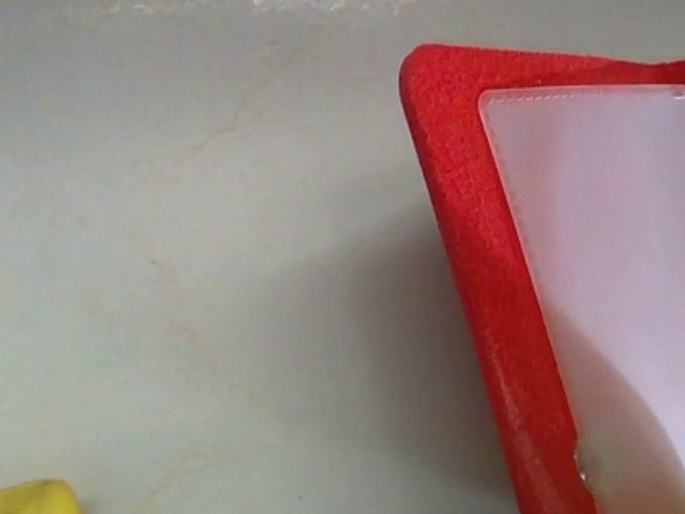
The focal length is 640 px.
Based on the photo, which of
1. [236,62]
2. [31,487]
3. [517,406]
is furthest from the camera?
[236,62]

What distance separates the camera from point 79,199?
0.105 meters

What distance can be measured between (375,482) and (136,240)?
5.6cm

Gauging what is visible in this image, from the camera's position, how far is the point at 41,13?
0.108 m

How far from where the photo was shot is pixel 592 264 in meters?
0.086

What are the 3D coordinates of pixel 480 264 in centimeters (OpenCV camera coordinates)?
(1.5, 0.1, 7.0)

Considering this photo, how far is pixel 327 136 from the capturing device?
11.1 cm

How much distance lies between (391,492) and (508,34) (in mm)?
85

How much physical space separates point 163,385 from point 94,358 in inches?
0.46

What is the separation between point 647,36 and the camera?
0.398 feet

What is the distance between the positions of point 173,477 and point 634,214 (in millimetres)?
84

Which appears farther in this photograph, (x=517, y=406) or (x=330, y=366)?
(x=330, y=366)

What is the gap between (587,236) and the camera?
0.087m

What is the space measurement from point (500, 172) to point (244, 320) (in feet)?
0.167

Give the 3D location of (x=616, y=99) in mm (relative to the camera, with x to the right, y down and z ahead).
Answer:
(44, -25, 100)

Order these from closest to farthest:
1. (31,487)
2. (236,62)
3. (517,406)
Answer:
(517,406)
(31,487)
(236,62)

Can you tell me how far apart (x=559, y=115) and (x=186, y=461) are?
78 millimetres

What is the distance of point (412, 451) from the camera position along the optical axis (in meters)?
0.107

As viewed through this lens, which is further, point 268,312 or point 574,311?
point 268,312

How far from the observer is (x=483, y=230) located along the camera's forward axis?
0.072 metres

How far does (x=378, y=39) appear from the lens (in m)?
0.114

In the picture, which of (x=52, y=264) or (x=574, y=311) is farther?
(x=52, y=264)

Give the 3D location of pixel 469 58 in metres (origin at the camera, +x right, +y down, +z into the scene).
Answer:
(0.016, -0.024, 0.077)
